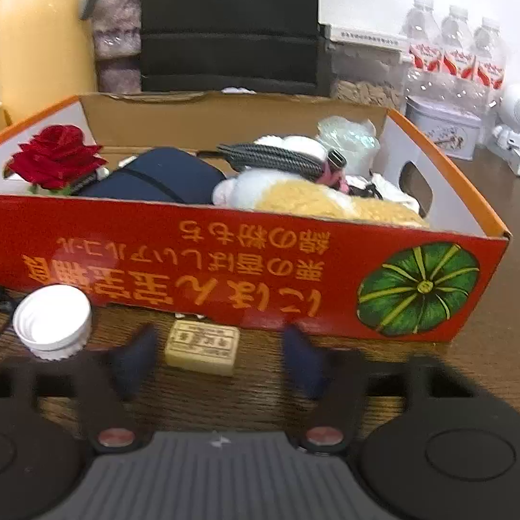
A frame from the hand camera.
Tell me the width of the small beige block located at (202, 347) in the real world. Use cm. Tell me briefly. -> About 3.3 cm across.
Estimate depth: the small beige block located at (202, 347). Use cm. Answer in a sentence. -> It's about 15.3 cm away.
Find the real distance, not the image one, between the red cardboard box located at (175, 257) and the white ribbed cap located at (52, 321). Use cm. Tell me briefly. -> About 7.1 cm apart.
